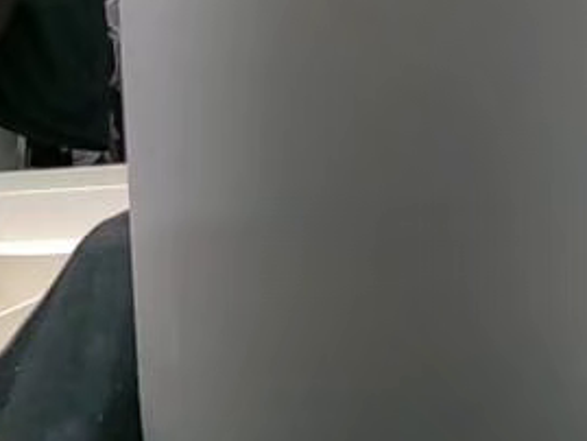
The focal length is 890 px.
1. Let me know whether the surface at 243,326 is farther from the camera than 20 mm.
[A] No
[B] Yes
[B] Yes
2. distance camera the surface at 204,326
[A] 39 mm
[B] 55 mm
[B] 55 mm
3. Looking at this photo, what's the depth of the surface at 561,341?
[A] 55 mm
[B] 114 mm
[A] 55 mm
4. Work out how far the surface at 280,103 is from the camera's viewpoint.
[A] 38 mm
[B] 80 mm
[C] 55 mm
[C] 55 mm
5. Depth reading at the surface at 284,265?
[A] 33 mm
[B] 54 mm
[B] 54 mm
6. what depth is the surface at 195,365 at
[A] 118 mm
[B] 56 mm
[B] 56 mm
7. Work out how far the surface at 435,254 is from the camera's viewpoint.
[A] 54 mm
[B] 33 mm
[A] 54 mm
